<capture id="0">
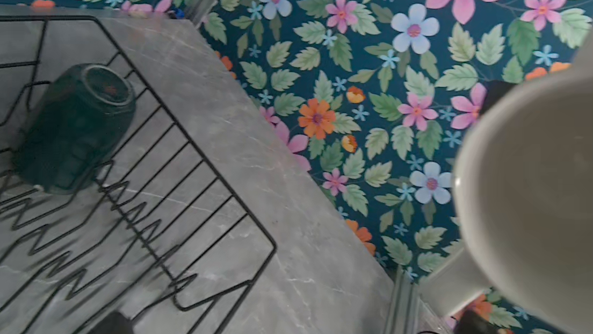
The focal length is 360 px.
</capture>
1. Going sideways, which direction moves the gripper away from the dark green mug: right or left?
Right.
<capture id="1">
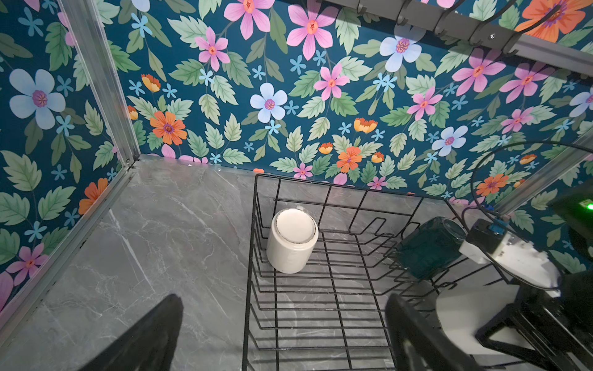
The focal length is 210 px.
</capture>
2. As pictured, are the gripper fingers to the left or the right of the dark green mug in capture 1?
Left.
